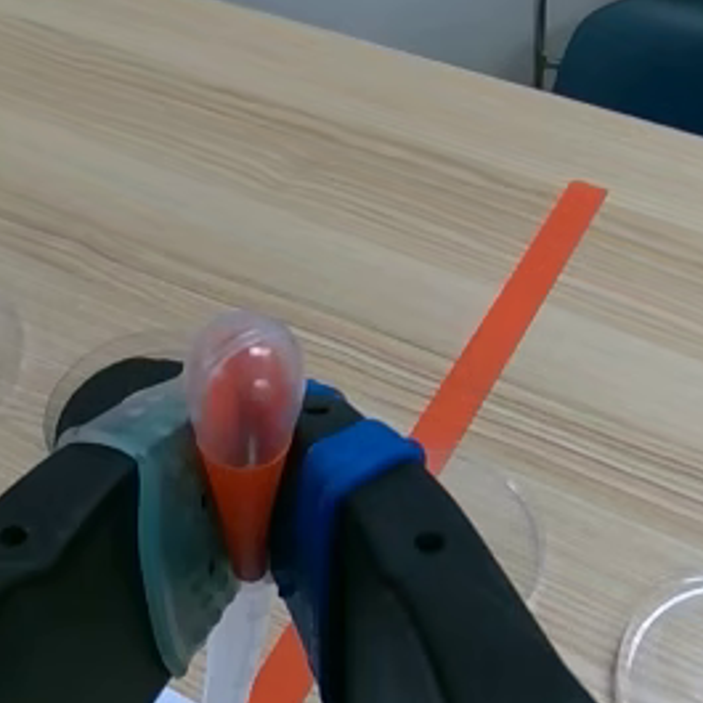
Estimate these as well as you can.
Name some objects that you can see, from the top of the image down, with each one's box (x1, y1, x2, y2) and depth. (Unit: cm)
clear petri dish: [42, 329, 194, 448]; 47.2 cm
clear petri dish: [438, 451, 544, 605]; 41.5 cm

